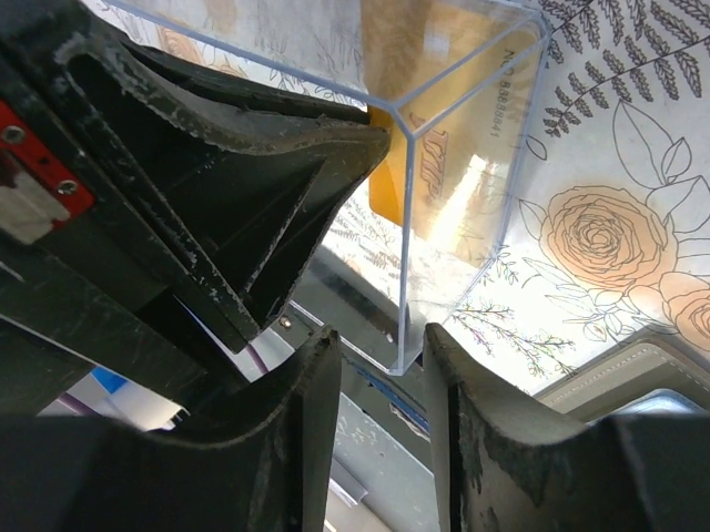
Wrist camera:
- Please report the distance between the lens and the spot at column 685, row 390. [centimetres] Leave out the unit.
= 14.7
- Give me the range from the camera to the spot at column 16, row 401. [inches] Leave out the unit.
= 3.6
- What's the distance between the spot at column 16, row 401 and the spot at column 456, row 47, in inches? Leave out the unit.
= 5.0
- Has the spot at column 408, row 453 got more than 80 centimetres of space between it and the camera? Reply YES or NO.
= NO
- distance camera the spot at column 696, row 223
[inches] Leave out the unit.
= 4.8
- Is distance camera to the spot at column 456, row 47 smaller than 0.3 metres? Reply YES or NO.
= YES
